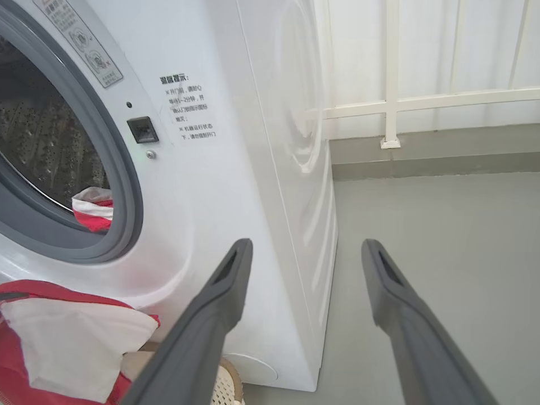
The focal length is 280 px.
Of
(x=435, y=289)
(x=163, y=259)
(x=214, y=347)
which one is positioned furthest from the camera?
(x=435, y=289)

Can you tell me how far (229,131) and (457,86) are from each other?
100.0cm

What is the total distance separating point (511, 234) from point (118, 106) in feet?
2.580

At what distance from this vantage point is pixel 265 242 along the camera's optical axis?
0.840ft

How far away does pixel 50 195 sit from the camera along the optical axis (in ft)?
1.531

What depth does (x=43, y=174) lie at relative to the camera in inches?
19.31

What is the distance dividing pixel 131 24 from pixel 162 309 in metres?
0.325

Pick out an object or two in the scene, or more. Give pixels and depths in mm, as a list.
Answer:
- white railing (392, 101): 870 mm

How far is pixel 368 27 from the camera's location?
2.712 ft

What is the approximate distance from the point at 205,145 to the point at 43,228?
13.88 inches

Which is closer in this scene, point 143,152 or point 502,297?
point 143,152

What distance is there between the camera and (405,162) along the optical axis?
34.04 inches

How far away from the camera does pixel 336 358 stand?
1.549 ft

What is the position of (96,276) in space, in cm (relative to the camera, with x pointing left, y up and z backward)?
(24.4, -10.5, -41.1)

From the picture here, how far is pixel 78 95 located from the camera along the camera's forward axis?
242 millimetres

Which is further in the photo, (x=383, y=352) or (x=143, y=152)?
(x=383, y=352)

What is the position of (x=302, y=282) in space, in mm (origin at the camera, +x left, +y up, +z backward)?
(-41, -100, -343)

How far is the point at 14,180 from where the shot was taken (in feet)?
1.437
